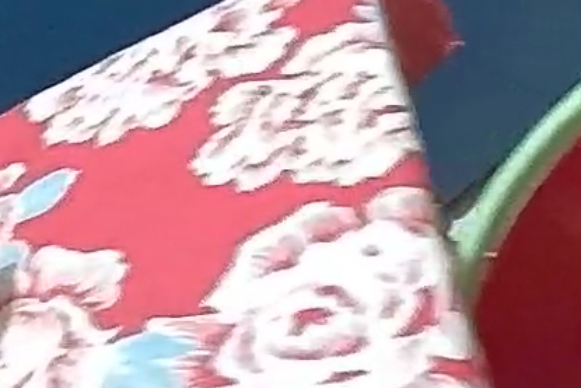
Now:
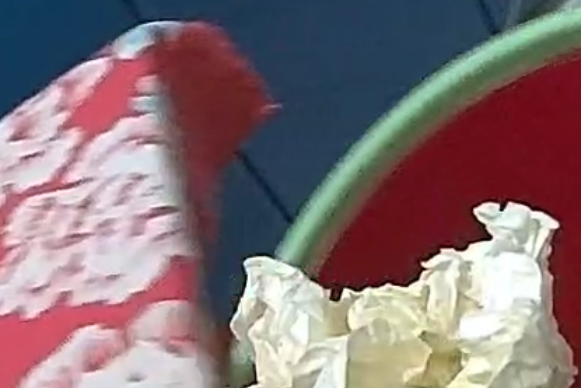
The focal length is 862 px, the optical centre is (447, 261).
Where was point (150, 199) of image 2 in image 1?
[382, 97]
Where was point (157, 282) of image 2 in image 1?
[392, 170]
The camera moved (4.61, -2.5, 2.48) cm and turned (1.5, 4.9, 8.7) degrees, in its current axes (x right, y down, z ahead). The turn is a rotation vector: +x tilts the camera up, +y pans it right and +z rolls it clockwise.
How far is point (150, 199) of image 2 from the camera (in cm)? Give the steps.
In image 1: (382, 97)
Lens distortion: too large to triangulate
Depth ≈ 30.1 cm
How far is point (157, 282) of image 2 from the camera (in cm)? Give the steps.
In image 1: (392, 170)
Lens distortion: too large to triangulate
Depth ≈ 26.9 cm
